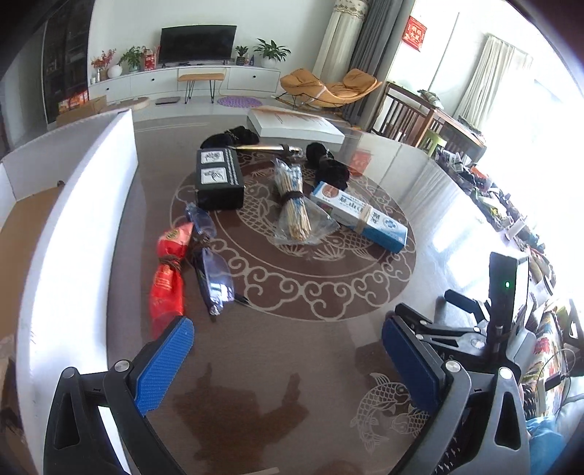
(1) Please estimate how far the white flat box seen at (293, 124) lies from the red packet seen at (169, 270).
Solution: My estimate is 42.3 centimeters.
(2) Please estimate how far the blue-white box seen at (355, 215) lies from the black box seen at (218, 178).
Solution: My estimate is 18.0 centimeters.
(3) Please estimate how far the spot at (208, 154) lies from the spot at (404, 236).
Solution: My estimate is 29.5 centimeters.
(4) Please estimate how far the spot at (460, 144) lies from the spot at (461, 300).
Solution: My estimate is 335.7 centimeters.
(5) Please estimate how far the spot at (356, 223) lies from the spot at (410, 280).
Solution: My estimate is 10.8 centimeters.
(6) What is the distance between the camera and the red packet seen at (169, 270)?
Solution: The red packet seen at (169, 270) sits about 17.8 centimeters away.
